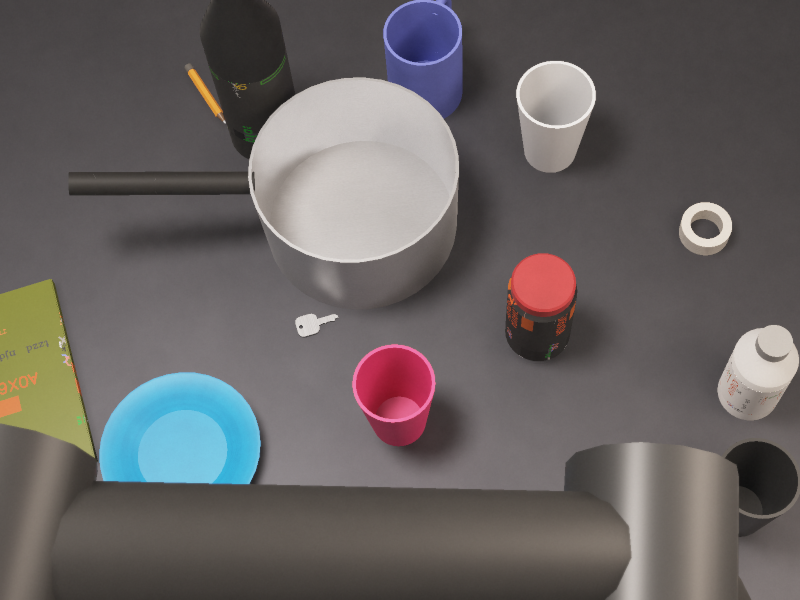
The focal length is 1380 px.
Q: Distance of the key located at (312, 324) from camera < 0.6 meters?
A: no
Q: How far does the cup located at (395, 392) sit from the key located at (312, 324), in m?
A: The vector from the key located at (312, 324) to the cup located at (395, 392) has a length of 0.11 meters.
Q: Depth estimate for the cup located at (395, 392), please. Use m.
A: The z-distance from the camera to the cup located at (395, 392) is 1.32 meters.
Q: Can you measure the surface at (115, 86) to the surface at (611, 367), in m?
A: The distance of the surface at (115, 86) from the surface at (611, 367) is about 0.61 meters.
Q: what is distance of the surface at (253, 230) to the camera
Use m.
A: Seen from the camera, the surface at (253, 230) lies at a depth of 1.42 meters.
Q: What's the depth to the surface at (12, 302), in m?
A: Along the camera's viewing axis, the surface at (12, 302) is 1.38 meters out.
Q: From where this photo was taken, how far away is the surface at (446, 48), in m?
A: In this image, the depth of the surface at (446, 48) is roughly 1.45 meters.
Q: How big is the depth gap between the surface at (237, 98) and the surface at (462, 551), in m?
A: Measured from the camera, the surface at (237, 98) sits behind the surface at (462, 551) by 0.66 meters.
